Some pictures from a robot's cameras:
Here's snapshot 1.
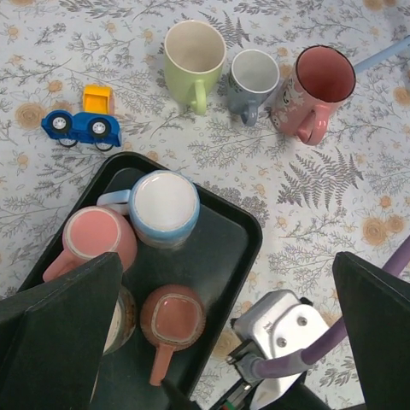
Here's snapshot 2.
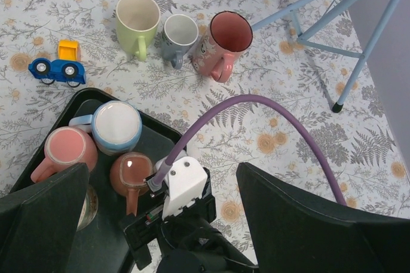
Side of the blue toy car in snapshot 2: left.
